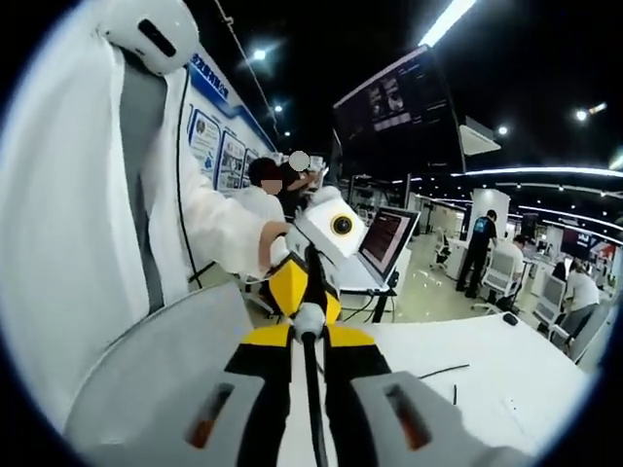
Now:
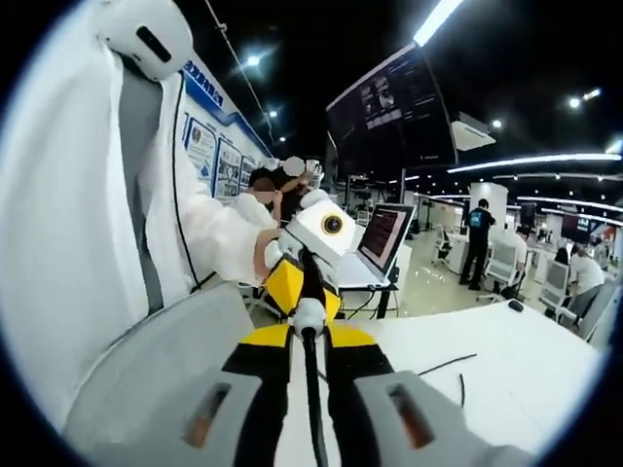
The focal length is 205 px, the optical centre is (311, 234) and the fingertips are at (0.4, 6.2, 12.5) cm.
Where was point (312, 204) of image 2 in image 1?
[323, 202]
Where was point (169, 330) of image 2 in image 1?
[170, 329]
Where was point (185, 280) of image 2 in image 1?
[186, 279]
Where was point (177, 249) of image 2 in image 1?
[179, 246]
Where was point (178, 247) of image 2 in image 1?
[180, 243]
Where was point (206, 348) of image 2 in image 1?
[206, 349]
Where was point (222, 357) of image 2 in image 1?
[224, 358]
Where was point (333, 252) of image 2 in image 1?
[339, 253]
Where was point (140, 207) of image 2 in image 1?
[143, 205]
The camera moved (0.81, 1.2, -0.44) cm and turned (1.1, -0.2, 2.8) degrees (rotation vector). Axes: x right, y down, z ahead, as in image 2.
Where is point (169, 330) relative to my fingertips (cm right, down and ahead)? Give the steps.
Same point in image 1: (170, 329)
Lens distortion: too large to triangulate
Estimated depth ≈ 18.6 cm
Right of the camera ≈ -17.4 cm
Down from the camera ≈ 11.8 cm
Offset = (right, down, depth) − fingertips = (-17.4, 11.8, 18.6) − (0.4, 6.2, 12.5) = (-17.8, 5.6, 6.1) cm
Between the fingers? no
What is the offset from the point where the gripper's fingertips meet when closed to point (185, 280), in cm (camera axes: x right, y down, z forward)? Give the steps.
Same point in image 1: (186, 279)
Lens distortion: too large to triangulate
Estimated depth ≈ 26.3 cm
Right of the camera ≈ -19.2 cm
Down from the camera ≈ 7.1 cm
Offset = (right, down, depth) − fingertips = (-19.2, 7.1, 26.3) − (0.4, 6.2, 12.5) = (-19.6, 0.9, 13.8) cm
Between the fingers? no
